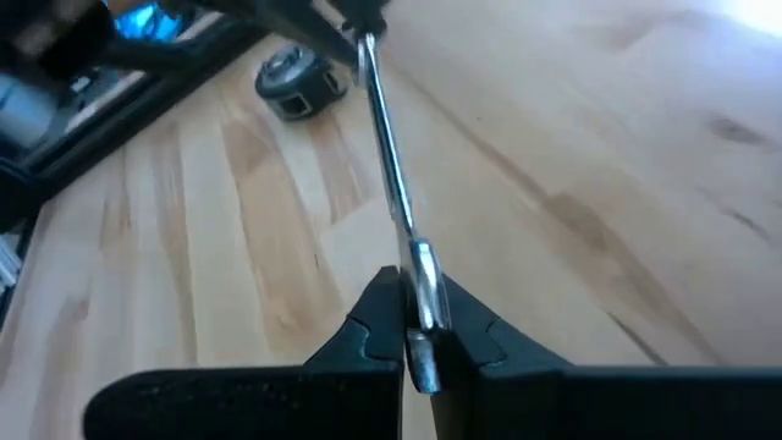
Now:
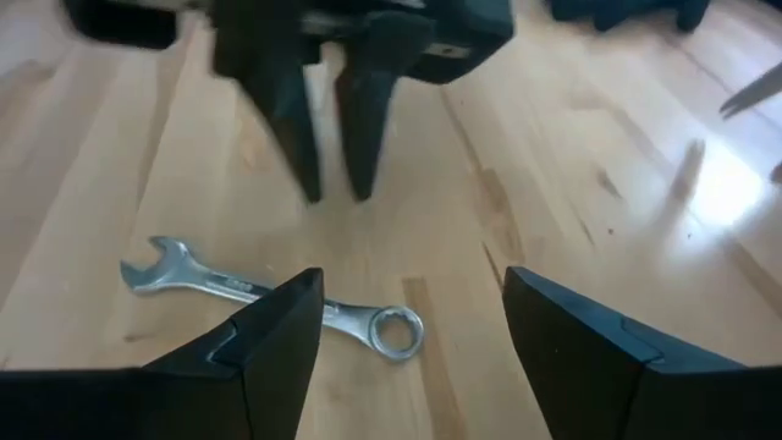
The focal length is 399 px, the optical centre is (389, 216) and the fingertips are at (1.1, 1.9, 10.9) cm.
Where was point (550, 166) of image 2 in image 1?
[638, 147]
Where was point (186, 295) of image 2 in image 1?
out of view
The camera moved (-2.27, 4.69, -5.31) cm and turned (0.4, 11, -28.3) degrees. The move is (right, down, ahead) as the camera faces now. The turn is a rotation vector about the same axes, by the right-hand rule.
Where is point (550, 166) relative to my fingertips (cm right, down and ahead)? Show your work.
Match in image 1: (638, 147)
Lens distortion: small
Corrected for the turn = (638, 147) rotated by (-0.4, -11, 28.3) degrees = (546, 253)
Disparity in y = 253 - 166 = 87 px
Pixels from centre = 253 - 216 = 37 px
Depth = (focal length · move down - pixels from centre · move ahead) / disparity = (399 · 4.69 - 37 · (-5.31)) / 87 = (1871.31 - (-196.47)) / 87 = 2067.78 / 87 = 23.8 cm
Right of the camera = (x - centre x) · depth / focal length = (550 - 389) · 23.8 / 399 = 9.6 cm
Down from the camera = (y - centre y) · depth / focal length = (166 - 216) · 23.8 / 399 = -3.0 cm
Offset = (right, down, depth) - fingertips = (9.6, -3.0, 23.8) - (1.1, 1.9, 10.9) = (8.5, -4.9, 12.9) cm
Between the fingers? no
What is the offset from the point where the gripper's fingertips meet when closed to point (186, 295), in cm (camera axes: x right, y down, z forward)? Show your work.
Match in image 1: out of view, so can't triangulate
Depth by eye ≈ 17.9 cm
Right of the camera = (x - centre x) · depth / focal length = (186 - 389) · 17.9 / 399 = -9.1 cm
Down from the camera = (y - centre y) · depth / focal length = (295 - 216) · 17.9 / 399 = 3.5 cm
Offset = (right, down, depth) - fingertips = (-9.1, 3.5, 17.9) - (1.1, 1.9, 10.9) = (-10.2, 1.6, 7.0) cm
Between the fingers? no
